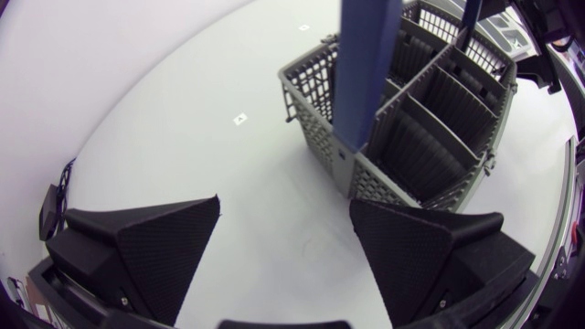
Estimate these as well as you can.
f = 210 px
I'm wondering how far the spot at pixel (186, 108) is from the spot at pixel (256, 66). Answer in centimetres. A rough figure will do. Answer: 14 cm
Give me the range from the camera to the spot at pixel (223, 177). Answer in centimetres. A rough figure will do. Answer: 25 cm
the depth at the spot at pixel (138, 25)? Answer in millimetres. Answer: 358 mm
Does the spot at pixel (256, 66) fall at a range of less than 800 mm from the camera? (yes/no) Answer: yes
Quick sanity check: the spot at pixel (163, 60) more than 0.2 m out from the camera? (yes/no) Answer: yes
